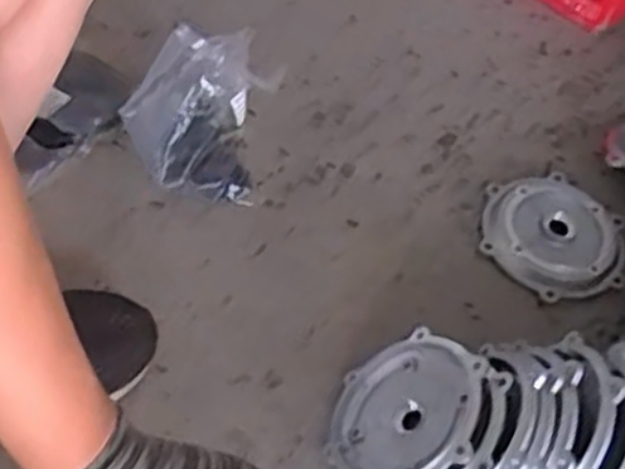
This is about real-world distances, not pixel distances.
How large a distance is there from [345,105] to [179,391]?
36.6 cm

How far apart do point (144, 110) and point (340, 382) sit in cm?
28.2

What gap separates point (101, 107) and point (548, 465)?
50.0 centimetres

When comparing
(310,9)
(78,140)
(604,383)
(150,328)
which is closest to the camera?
(604,383)

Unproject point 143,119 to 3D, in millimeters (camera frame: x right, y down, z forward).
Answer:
(-146, -99, 745)

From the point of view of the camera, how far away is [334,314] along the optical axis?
2.597 ft

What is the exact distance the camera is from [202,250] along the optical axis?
79.9cm

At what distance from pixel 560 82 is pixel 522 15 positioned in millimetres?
110

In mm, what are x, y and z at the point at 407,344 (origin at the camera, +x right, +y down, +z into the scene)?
(73, 87, 731)

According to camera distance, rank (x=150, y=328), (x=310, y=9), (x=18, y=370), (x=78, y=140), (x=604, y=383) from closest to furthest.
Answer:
(x=18, y=370)
(x=604, y=383)
(x=150, y=328)
(x=78, y=140)
(x=310, y=9)

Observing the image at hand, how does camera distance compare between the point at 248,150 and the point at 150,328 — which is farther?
the point at 248,150

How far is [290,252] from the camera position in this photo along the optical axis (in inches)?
32.34

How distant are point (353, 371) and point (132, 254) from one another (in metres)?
0.214

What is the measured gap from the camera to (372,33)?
3.295ft

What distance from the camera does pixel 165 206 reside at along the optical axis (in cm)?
81.1

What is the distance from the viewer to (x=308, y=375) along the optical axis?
0.750 meters

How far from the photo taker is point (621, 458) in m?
0.632

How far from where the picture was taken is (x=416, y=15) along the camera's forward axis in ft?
3.368

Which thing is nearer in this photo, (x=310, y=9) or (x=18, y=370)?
(x=18, y=370)

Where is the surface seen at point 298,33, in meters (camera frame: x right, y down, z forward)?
(-0.018, -0.227, 0.999)

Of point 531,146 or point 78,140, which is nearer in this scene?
point 78,140

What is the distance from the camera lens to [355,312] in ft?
2.614

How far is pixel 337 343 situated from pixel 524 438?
193mm
